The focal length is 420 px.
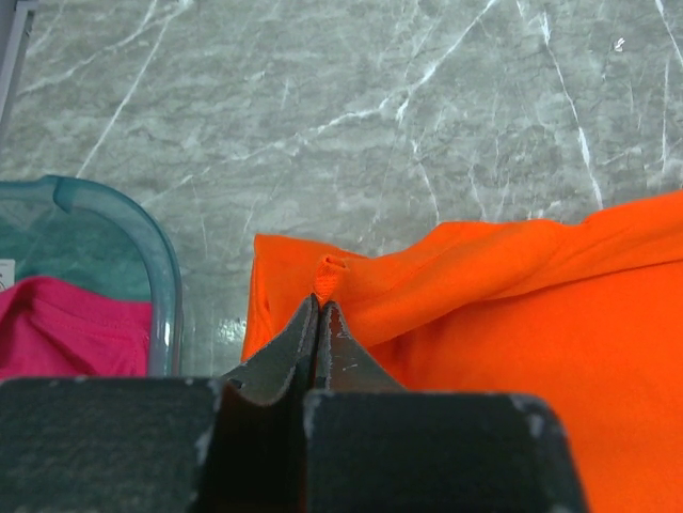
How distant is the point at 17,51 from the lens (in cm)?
37.4

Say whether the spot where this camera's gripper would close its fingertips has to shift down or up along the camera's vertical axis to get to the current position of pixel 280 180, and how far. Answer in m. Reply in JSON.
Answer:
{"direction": "up", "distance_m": 0.078}

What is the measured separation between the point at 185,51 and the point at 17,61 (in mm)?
158

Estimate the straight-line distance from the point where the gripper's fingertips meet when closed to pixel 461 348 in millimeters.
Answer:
157

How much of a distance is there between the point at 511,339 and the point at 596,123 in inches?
7.40

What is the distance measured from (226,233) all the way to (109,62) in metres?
0.189

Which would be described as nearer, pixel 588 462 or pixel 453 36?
pixel 588 462

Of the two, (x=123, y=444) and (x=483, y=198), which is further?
(x=483, y=198)

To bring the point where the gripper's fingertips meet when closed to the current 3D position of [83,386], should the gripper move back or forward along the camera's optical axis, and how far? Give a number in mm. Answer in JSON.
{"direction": "back", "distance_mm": 115}

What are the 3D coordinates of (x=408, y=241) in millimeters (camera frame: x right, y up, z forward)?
(50, 13, 307)

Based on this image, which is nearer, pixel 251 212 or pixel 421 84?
pixel 251 212

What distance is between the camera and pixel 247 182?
0.321m

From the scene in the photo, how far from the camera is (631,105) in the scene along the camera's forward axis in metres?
0.327

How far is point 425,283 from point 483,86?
19.0cm

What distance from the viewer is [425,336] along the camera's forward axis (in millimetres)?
276

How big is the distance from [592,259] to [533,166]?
0.082 metres

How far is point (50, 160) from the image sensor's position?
0.331 m

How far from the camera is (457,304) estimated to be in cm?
26.3

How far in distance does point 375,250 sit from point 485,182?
0.100 metres

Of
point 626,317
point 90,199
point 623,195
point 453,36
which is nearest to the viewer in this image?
point 90,199

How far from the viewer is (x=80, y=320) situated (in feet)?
0.896

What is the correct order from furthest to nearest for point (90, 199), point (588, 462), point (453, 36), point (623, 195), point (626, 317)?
point (453, 36), point (623, 195), point (626, 317), point (588, 462), point (90, 199)

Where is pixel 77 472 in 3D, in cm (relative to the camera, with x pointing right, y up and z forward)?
(-1.9, -1.5, 3.0)

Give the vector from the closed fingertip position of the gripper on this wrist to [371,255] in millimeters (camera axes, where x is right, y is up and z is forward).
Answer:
(29, 20, 155)

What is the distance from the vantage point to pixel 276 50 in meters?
0.349

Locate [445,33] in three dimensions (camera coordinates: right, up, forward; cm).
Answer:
(8.9, 18.9, 34.8)

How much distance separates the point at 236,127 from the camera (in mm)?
333
